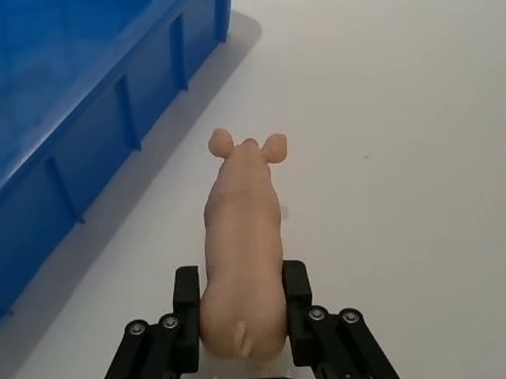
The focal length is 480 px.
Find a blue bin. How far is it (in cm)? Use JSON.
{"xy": [149, 68], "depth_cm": 21.5}
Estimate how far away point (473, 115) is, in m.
0.269
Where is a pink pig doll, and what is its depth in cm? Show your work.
Position in the image: (245, 213)
Opposite edges: (205, 247), (283, 247)
Size in the image = 283 - 205 = 78 px
True size ~ 2.7 cm
Depth = focal length * true size / size in the image = 480 * 2.7 / 78 = 16.6 cm
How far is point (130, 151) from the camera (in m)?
0.238
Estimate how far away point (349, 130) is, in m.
0.258
